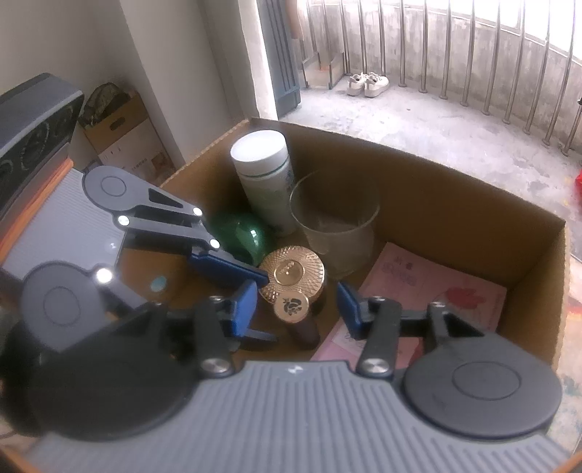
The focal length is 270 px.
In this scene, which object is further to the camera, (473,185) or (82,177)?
(473,185)

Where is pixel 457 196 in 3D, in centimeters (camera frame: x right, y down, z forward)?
(13.1, -2.5, 19.3)

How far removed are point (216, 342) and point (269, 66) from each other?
1.428 meters

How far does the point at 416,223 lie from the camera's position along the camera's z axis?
238mm

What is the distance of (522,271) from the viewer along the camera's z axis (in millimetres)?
180

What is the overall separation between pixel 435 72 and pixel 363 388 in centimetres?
188.8

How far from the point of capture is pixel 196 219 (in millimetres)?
202

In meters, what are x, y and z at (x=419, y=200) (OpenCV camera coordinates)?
(0.108, -0.023, 0.220)

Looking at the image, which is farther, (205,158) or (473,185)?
(205,158)

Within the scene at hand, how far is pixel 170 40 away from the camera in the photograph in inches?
29.60

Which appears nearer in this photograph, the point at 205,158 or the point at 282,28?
the point at 205,158

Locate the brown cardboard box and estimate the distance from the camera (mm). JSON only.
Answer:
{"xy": [455, 197], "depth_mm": 195}

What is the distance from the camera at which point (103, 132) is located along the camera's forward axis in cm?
92.1

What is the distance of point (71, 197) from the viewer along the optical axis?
0.126 meters

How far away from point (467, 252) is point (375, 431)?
9.14 inches

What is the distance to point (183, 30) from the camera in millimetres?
759

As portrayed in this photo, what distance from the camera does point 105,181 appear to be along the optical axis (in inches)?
6.05

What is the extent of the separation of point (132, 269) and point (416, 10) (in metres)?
1.854

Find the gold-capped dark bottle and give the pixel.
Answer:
(293, 308)
